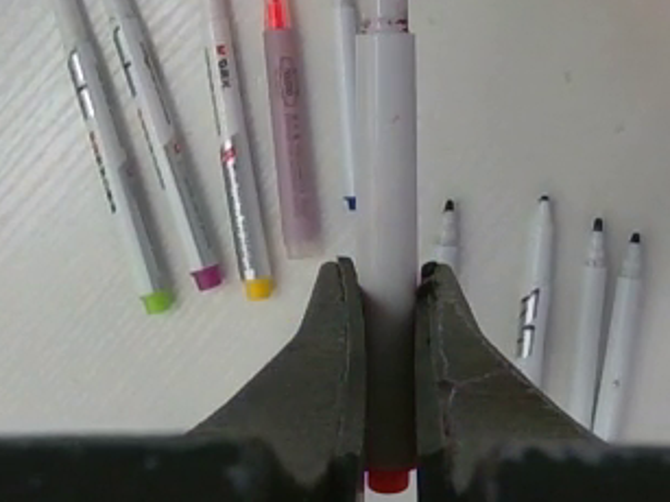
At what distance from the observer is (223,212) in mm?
310

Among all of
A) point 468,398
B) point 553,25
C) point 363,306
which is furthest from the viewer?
point 553,25

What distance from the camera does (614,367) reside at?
0.29 metres

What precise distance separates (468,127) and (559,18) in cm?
5.0

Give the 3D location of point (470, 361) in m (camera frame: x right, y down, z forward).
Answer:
(0.016, 0.013, 0.098)

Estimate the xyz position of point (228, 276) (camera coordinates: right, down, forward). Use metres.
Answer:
(-0.038, 0.009, 0.313)

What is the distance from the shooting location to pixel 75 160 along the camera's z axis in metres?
0.32

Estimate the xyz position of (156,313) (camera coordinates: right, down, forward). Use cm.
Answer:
(-6.4, 2.2, 31.8)

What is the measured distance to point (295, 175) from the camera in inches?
11.74

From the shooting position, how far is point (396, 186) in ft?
0.41

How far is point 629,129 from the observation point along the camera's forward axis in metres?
0.29

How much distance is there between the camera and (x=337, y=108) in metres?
0.30

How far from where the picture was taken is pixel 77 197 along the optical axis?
0.32 m

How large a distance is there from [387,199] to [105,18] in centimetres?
21.6

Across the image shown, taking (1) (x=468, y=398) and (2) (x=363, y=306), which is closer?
(1) (x=468, y=398)

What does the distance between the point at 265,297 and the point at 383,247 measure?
19.0 cm

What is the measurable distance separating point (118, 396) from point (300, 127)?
0.12m

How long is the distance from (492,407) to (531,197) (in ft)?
0.73

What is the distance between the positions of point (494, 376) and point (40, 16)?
0.878ft

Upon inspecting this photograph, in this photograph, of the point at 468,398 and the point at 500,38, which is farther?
the point at 500,38

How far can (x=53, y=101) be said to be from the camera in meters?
0.31

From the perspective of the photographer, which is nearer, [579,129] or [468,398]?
[468,398]

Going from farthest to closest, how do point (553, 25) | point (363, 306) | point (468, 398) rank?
point (553, 25), point (363, 306), point (468, 398)
